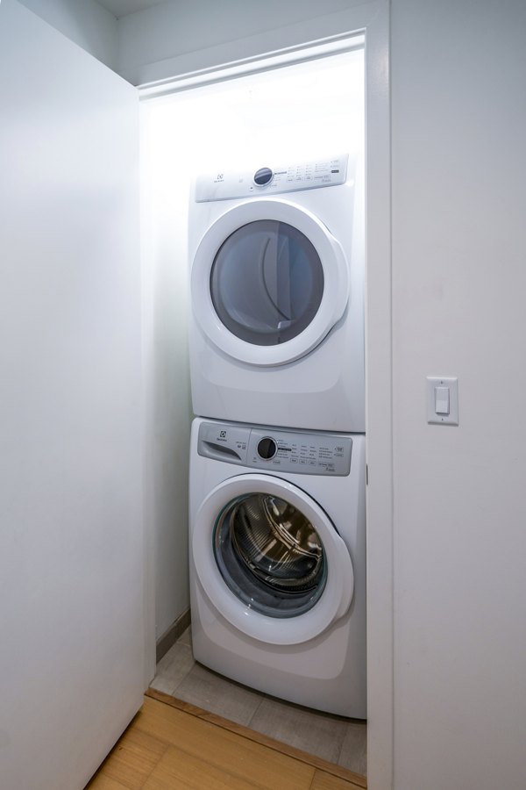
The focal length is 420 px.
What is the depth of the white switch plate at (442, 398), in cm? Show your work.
Endpoints: (442, 377), (443, 425)
Physical size ≈ 11.9 cm
Apparent size = √((443 - 442)² + (425 - 377)²) = 48 px
Depth = focal length · physical size / apparent size = 420 · 11.9 / 48 = 104.1 cm
